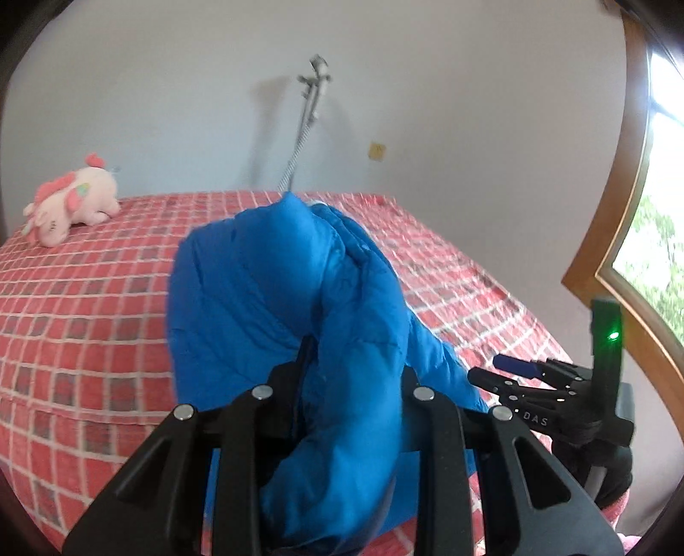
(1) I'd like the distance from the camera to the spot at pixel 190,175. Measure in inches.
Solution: 42 inches
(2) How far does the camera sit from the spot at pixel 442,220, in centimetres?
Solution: 159 centimetres
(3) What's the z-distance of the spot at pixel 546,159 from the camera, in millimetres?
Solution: 927 millimetres
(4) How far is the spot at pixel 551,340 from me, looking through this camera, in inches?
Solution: 20 inches
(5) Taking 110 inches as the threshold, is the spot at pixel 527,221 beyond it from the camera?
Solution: no
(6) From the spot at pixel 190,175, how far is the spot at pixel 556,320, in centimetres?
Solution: 198 centimetres
